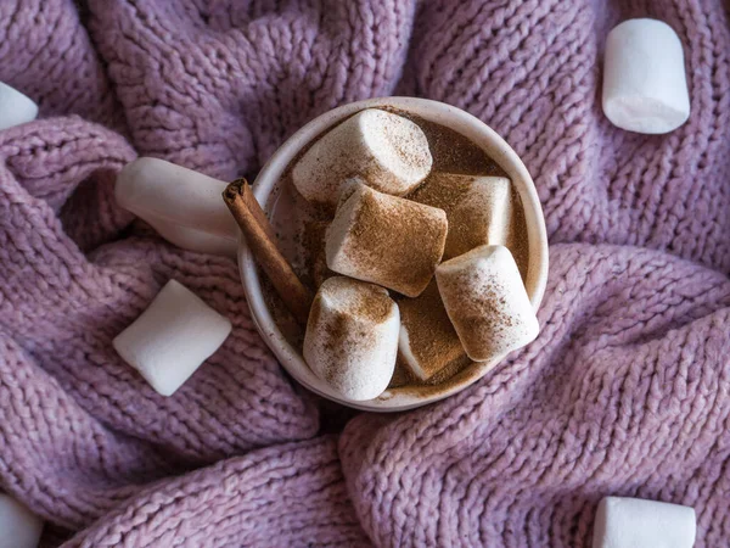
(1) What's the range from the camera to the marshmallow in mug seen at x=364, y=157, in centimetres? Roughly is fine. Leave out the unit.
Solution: 34
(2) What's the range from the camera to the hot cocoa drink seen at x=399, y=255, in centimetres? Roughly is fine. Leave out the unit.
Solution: 34
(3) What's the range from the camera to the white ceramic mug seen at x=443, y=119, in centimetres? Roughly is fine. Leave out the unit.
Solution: 36
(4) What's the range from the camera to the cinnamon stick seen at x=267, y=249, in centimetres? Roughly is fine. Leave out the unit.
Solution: 34
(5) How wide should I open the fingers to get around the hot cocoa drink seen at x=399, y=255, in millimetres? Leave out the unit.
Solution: 80
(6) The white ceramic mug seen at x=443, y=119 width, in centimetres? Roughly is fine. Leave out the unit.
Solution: 9
